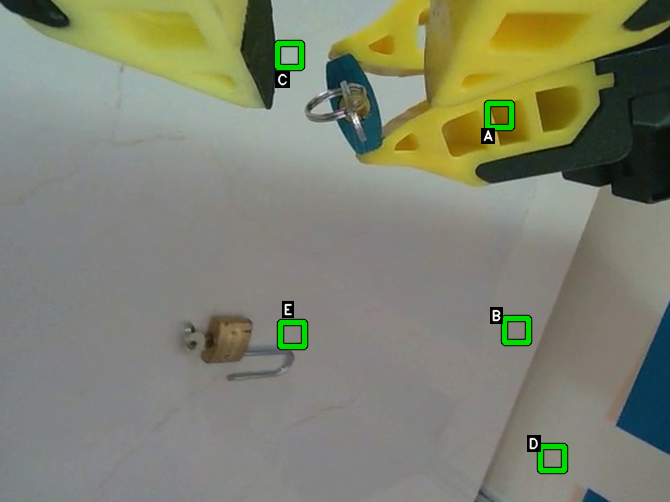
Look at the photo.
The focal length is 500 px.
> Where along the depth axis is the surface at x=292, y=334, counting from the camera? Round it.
Approx. 38cm.
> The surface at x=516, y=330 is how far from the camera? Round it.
Approx. 67cm.
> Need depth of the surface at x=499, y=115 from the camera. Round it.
Approx. 13cm.
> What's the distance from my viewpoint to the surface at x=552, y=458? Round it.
Approx. 77cm.
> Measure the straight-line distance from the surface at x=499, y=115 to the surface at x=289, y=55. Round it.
Approx. 19cm.
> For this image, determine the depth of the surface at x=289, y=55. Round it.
Approx. 30cm.
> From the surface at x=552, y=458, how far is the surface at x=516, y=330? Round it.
Approx. 26cm.
